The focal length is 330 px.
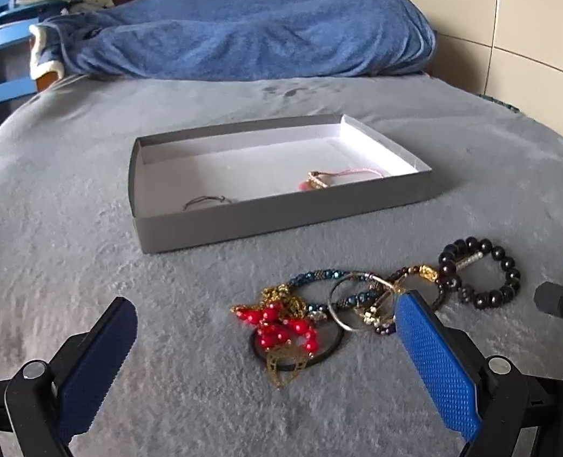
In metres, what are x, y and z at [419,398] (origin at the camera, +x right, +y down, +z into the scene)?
(0.077, 0.095, 0.157)

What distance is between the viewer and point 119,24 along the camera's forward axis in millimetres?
939

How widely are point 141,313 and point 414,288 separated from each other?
19.2 centimetres

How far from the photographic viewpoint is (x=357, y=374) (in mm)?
173

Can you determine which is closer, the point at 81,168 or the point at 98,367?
the point at 98,367

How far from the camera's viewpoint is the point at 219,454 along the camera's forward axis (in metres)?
0.132

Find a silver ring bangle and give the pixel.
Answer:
(362, 307)

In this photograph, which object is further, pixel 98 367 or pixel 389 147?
pixel 389 147

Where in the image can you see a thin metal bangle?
[207, 201]

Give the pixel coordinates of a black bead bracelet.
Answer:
(481, 280)

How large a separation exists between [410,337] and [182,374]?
0.419 feet

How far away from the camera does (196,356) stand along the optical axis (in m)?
0.180

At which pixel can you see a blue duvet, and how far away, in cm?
[246, 37], 89.3 cm

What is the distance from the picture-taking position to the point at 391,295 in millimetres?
219

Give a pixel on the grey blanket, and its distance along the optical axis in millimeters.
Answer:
(52, 282), 214 millimeters

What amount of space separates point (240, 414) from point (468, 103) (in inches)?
36.07

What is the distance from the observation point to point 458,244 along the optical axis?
0.855ft

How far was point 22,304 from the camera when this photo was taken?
190mm

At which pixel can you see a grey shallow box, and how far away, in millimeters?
(289, 212), 273 millimeters

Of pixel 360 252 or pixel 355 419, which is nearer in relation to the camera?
pixel 355 419

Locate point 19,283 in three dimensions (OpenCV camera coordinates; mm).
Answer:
(-210, 49, 205)

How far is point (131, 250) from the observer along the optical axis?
0.832 feet

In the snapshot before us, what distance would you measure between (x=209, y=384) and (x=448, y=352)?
133mm
